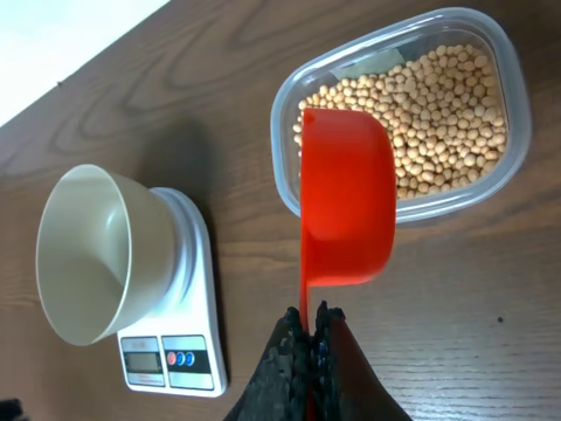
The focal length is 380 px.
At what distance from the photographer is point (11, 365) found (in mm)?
661

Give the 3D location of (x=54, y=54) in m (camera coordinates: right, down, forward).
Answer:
(-0.326, -0.225, 0.559)

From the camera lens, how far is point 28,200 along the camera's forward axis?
2.193ft

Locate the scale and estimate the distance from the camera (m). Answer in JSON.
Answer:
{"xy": [182, 350], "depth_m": 0.393}

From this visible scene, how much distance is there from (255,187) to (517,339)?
0.251m

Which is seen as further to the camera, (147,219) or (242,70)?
(242,70)

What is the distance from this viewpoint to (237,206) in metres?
0.389

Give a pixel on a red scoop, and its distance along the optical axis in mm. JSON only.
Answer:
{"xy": [346, 192], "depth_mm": 96}

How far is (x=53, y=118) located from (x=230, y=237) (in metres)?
0.441

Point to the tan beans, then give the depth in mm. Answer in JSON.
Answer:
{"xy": [443, 117], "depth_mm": 230}

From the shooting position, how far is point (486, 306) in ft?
0.828

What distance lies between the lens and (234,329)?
1.249 feet

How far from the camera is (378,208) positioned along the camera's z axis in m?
0.097

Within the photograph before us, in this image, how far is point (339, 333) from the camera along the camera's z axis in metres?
0.077

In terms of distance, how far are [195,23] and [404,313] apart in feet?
1.278

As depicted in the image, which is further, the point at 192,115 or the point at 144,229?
the point at 192,115

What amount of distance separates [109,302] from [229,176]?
19.1 cm

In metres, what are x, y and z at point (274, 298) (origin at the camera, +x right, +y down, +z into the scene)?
(-0.005, 0.082, 0.356)

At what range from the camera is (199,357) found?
0.380m
